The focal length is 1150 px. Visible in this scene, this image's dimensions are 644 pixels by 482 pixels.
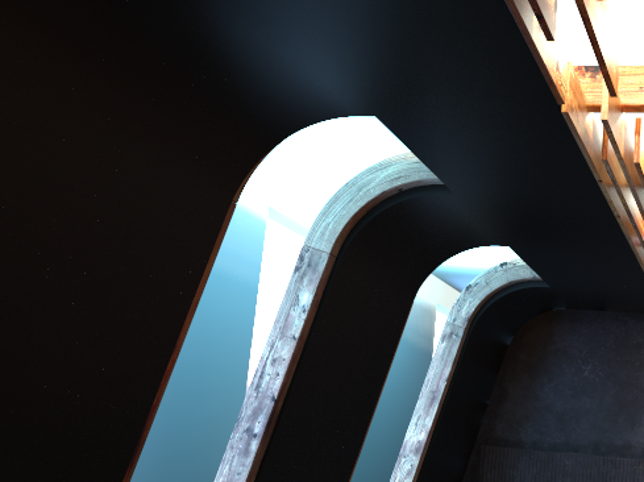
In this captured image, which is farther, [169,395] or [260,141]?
[169,395]

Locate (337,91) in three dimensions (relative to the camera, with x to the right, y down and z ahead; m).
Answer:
(0.07, -0.63, 4.80)

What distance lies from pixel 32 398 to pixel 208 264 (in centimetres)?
118

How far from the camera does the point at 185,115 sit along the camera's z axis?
4.59 meters

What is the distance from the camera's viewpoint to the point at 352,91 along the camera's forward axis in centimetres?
478

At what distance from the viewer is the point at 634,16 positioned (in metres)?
4.97

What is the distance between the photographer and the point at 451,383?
9.63m

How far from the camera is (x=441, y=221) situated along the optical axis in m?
7.15

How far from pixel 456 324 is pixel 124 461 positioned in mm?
4886

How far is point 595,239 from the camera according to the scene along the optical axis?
23.9 feet

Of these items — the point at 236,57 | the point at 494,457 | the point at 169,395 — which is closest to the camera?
the point at 236,57

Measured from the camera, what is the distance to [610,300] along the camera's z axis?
1001cm

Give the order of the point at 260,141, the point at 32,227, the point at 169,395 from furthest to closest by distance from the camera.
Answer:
the point at 169,395 → the point at 260,141 → the point at 32,227

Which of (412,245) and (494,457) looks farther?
(494,457)

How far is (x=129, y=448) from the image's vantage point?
16.9 ft

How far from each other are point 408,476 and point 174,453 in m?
2.67

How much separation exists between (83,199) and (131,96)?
16.2 inches

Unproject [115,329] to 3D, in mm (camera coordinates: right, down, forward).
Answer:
(-824, 350, 4732)

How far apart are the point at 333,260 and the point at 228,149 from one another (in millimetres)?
1754

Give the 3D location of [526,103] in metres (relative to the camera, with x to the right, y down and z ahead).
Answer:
(0.84, -0.56, 4.67)

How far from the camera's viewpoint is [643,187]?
5.34 metres

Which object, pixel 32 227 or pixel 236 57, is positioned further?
pixel 236 57

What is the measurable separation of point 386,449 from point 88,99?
8.08m
